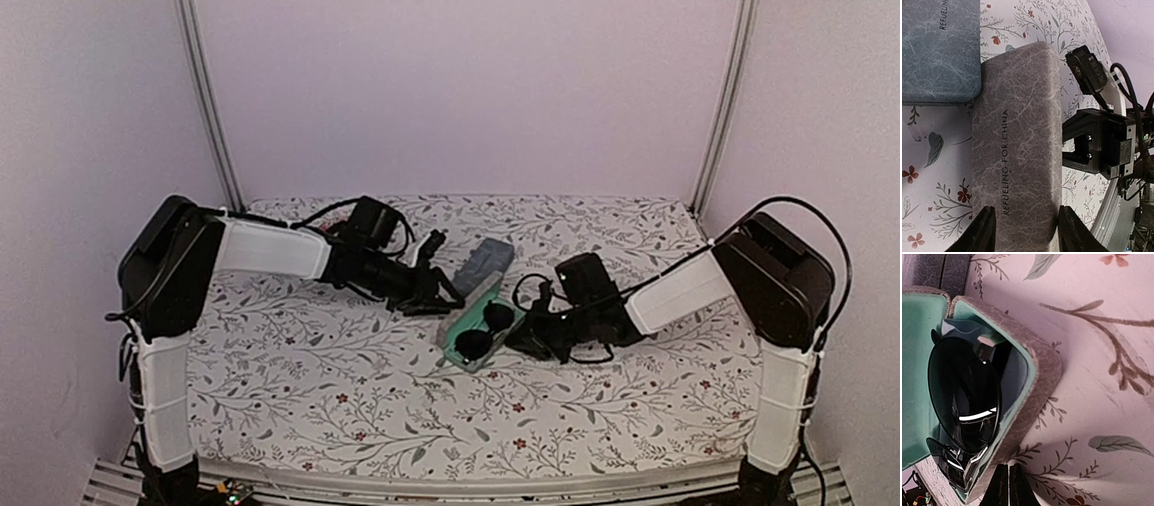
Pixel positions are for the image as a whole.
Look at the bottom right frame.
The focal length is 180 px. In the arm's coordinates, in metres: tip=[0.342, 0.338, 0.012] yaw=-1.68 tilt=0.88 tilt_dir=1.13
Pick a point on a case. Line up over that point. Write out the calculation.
Case: at (1039, 385)
Where the gripper would land: (1014, 467)
Error right in the picture ≈ 0.026 m
Error up in the picture ≈ 0.056 m
Picture right, in the arm's axes = (cos(yaw), sin(yaw)) = (cos(-1.68), sin(-1.68)) = (-0.109, -0.994)
Picture up, in the arm's axes = (-sin(yaw), cos(yaw)) = (0.994, -0.109)
Move = error right × picture right + error up × picture up = 0.026 × (-0.109, -0.994) + 0.056 × (0.994, -0.109) = (0.053, -0.032) m
Goal = tip + move = (0.342, 0.338) + (0.053, -0.032) = (0.395, 0.306) m
Length of the move = √(0.053² + (-0.032)²) = 0.062 m
Already lined up (within 0.02 m)? 0.062 ≥ 0.02, so no
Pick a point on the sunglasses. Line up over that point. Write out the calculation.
Sunglasses: at (965, 396)
Where the gripper would land: (1014, 467)
Error right in the picture ≈ -0.007 m
Error up in the picture ≈ 0.047 m
Picture right, in the arm's axes = (cos(yaw), sin(yaw)) = (cos(-1.68), sin(-1.68)) = (-0.109, -0.994)
Picture up, in the arm's axes = (-sin(yaw), cos(yaw)) = (0.994, -0.109)
Move = error right × picture right + error up × picture up = -0.007 × (-0.109, -0.994) + 0.047 × (0.994, -0.109) = (0.047, 0.002) m
Goal = tip + move = (0.342, 0.338) + (0.047, 0.002) = (0.389, 0.340) m
Length of the move = √(0.047² + 0.002²) = 0.047 m
Already lined up (within 0.02 m)? 0.047 ≥ 0.02, so no
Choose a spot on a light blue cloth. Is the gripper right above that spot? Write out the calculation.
Light blue cloth: at (960, 327)
Where the gripper would land: (1014, 467)
Error right in the picture ≈ -0.010 m
Error up in the picture ≈ 0.078 m
Picture right, in the arm's axes = (cos(yaw), sin(yaw)) = (cos(-1.68), sin(-1.68)) = (-0.109, -0.994)
Picture up, in the arm's axes = (-sin(yaw), cos(yaw)) = (0.994, -0.109)
Move = error right × picture right + error up × picture up = -0.010 × (-0.109, -0.994) + 0.078 × (0.994, -0.109) = (0.079, 0.001) m
Goal = tip + move = (0.342, 0.338) + (0.079, 0.001) = (0.421, 0.339) m
Length of the move = √(0.079² + 0.001²) = 0.079 m
Lined up (within 0.02 m)? 0.079 ≥ 0.02, so no
